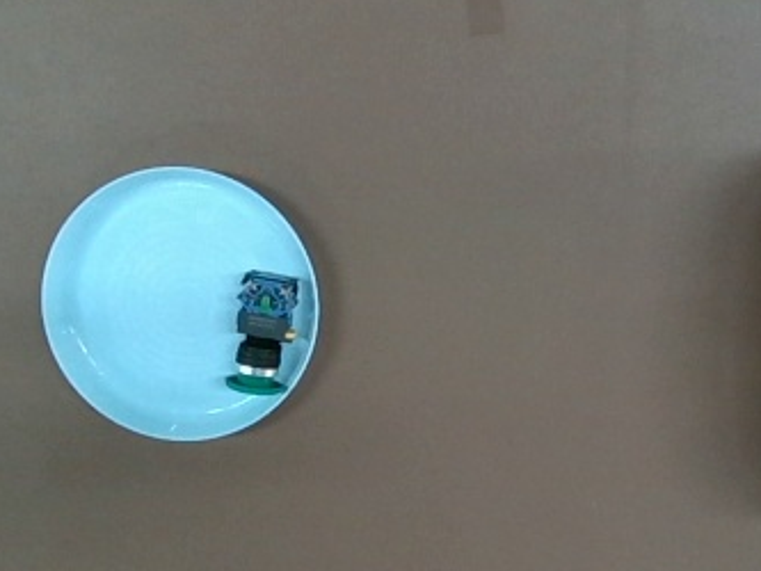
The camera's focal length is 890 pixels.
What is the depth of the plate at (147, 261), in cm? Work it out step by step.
True size ≈ 18.4 cm
Edge pixels: (42, 303), (318, 303)
Apparent size = 318 - 42 = 276 px
Depth = focal length * true size / apparent size = 890 * 18.4 / 276 = 59.3 cm
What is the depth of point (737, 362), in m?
0.601
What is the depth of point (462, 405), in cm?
60.9
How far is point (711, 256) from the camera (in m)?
0.591
